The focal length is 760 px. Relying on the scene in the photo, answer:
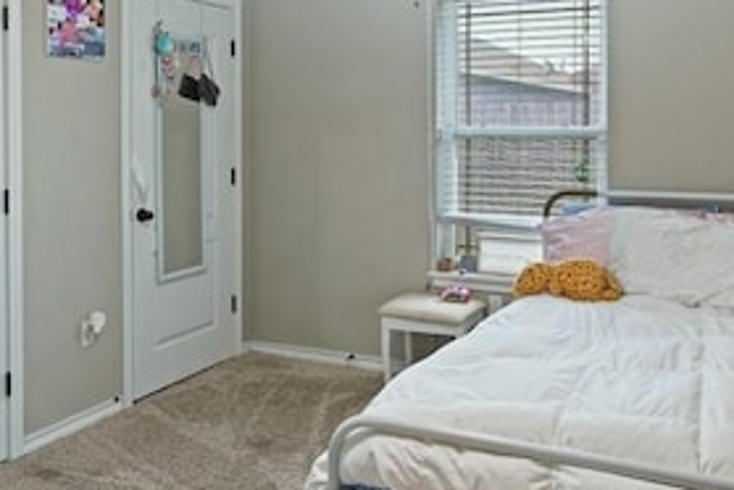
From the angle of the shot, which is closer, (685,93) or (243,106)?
(685,93)

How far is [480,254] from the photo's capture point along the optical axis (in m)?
3.93

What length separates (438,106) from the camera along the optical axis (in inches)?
153

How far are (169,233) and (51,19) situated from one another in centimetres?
124

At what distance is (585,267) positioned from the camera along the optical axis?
309 centimetres

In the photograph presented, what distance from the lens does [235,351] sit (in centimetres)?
454

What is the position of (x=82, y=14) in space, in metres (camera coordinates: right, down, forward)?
(-1.26, -1.05, 3.37)

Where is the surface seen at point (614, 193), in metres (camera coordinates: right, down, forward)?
(1.17, -0.25, 3.48)

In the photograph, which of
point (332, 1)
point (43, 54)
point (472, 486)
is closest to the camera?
point (472, 486)

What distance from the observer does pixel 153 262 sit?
3.95 m

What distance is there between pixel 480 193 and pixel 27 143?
2123mm

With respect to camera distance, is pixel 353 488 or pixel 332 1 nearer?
pixel 353 488

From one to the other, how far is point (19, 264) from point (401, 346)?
184 centimetres

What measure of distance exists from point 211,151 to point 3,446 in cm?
170

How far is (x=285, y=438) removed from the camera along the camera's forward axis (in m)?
3.41

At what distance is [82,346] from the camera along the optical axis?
362 cm

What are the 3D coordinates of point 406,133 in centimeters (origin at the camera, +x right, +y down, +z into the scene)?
(22, -61, 400)

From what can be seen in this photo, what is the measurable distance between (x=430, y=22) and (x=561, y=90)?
2.58 ft

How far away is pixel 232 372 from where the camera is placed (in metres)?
4.28

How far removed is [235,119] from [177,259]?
2.78 feet

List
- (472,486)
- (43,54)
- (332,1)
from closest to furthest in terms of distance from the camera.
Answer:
1. (472,486)
2. (43,54)
3. (332,1)

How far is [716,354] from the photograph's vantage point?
228 centimetres

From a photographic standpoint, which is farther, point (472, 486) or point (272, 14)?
point (272, 14)
